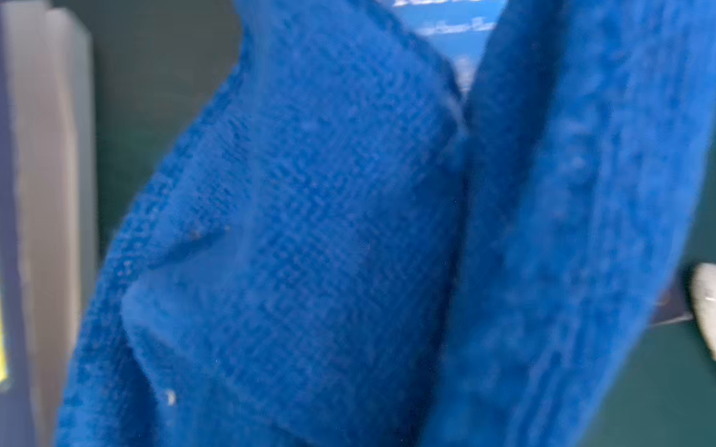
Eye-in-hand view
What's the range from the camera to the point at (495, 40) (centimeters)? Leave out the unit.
7.2
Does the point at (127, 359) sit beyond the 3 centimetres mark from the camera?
yes
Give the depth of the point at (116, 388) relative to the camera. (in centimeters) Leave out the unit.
8.6
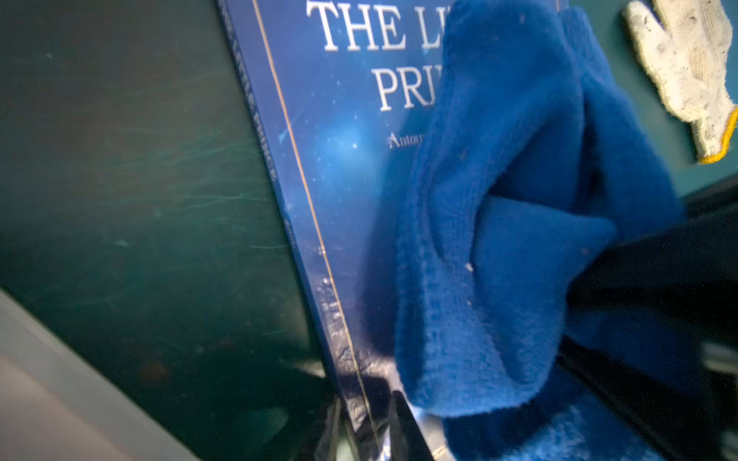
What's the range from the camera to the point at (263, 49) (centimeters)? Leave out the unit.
7.8
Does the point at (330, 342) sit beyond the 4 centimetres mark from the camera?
yes
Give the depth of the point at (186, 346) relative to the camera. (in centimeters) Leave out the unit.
7.5
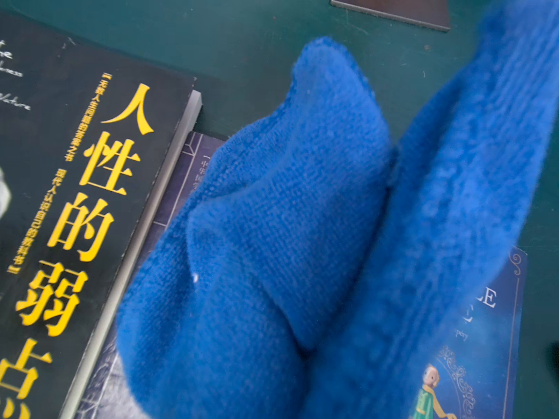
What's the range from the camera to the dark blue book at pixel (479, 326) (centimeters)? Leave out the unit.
20.9
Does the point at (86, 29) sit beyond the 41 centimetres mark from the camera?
no
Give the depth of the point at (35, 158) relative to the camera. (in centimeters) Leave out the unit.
14.2
